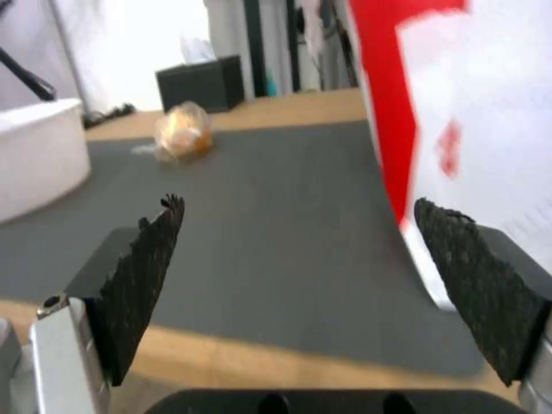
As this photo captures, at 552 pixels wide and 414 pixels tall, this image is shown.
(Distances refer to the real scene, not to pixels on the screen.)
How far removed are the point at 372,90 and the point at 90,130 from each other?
873 millimetres

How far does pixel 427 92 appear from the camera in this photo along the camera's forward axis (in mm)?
170

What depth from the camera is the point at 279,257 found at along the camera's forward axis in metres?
0.261

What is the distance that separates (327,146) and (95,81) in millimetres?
920

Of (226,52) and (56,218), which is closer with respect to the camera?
(56,218)

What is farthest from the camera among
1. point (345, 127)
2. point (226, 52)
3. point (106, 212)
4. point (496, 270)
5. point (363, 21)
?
point (226, 52)

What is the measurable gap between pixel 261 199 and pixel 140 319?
263 mm

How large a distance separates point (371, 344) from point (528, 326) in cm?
11.9

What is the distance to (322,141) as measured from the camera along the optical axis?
0.466 m

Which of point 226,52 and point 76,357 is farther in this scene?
point 226,52

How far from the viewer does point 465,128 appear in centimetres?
16.4

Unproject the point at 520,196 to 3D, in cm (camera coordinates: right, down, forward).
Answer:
(14.4, -0.5, 16.2)

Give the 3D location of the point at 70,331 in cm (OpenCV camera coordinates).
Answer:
(-4.8, 2.1, 6.4)

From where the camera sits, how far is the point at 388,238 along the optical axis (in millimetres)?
257

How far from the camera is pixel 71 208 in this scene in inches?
16.22

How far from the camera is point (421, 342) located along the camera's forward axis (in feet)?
0.585

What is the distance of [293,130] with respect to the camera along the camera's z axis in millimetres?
525

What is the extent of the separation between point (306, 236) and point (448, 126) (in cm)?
14.6

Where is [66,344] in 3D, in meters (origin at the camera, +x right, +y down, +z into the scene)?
(-0.047, 0.023, 0.062)

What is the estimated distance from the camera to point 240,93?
795mm

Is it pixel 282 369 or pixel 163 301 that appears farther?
pixel 163 301

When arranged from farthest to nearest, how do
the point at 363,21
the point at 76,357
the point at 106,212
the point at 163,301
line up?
the point at 106,212 → the point at 163,301 → the point at 363,21 → the point at 76,357

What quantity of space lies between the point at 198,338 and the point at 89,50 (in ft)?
3.372
